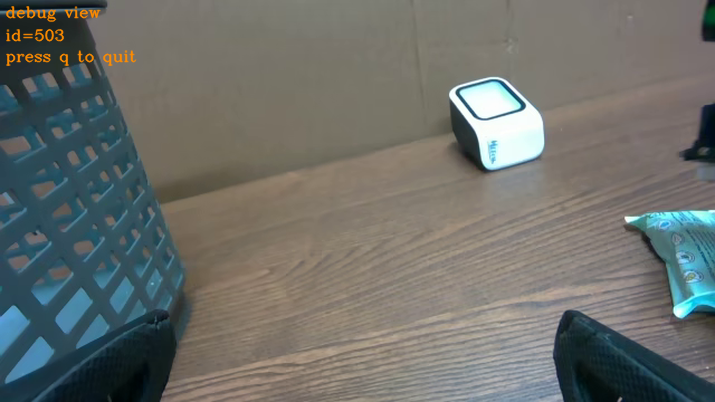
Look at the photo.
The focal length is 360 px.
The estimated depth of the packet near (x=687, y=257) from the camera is 267 mm.
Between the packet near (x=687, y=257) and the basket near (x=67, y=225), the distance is 431 mm.
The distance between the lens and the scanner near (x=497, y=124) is 459 mm.
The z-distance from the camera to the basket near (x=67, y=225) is 227 mm.
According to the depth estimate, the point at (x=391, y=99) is 595 mm from the camera.
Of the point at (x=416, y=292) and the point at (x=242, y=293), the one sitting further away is the point at (x=242, y=293).
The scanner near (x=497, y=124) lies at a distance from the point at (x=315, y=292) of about 306 mm.
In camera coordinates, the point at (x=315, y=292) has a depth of 354 mm.
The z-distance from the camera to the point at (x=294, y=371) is 282 mm.
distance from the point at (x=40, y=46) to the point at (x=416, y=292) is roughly 318 mm
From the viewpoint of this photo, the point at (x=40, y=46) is 216 mm away.
